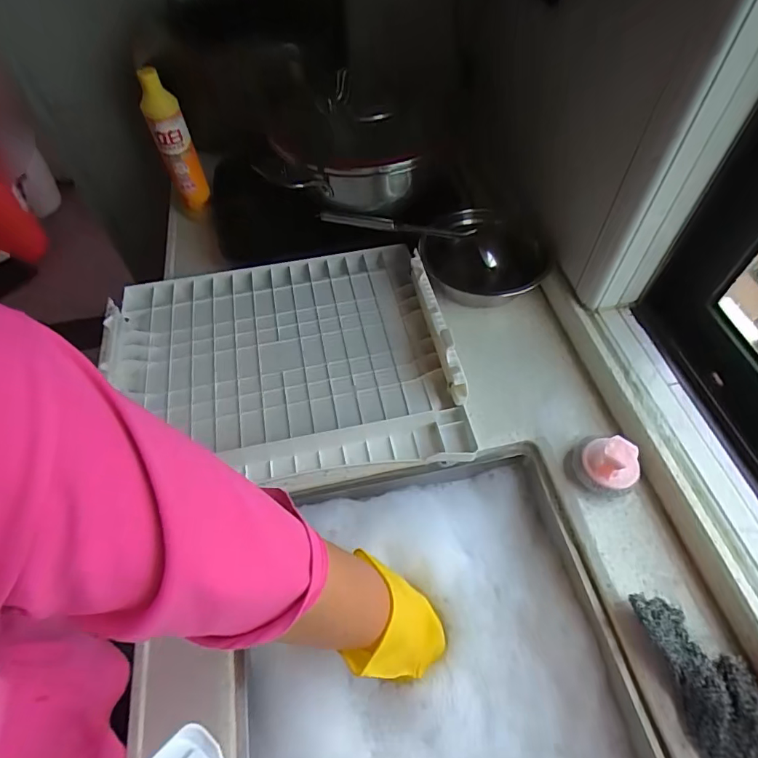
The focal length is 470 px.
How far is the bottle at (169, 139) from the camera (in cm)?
71.6
